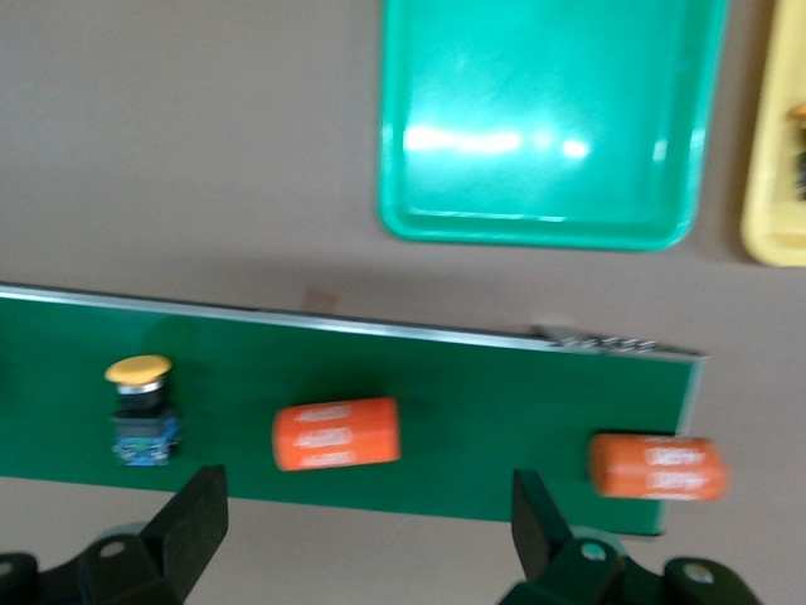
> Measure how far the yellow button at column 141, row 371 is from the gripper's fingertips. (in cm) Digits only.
25.8
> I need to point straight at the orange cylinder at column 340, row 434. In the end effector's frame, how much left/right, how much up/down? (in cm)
left by 3.3, then down by 5.1
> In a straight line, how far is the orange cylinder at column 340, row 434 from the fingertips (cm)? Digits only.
18.1
